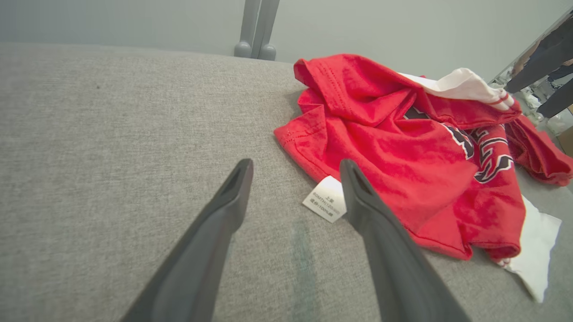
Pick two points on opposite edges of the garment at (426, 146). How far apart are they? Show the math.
Real size ≈ 22.8 cm
Endpoints: (293, 66), (522, 204)
Size in pixels = √((522 - 293)² + (204 - 66)²) = 267 px
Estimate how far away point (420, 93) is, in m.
0.222
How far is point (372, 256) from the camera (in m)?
0.071
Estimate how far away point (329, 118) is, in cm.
18.8
